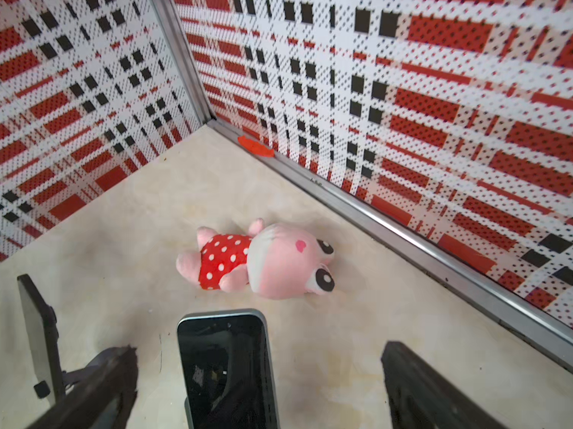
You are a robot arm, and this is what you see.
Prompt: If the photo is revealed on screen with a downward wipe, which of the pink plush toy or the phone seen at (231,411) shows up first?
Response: the pink plush toy

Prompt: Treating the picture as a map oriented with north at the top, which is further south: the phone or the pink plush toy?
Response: the phone

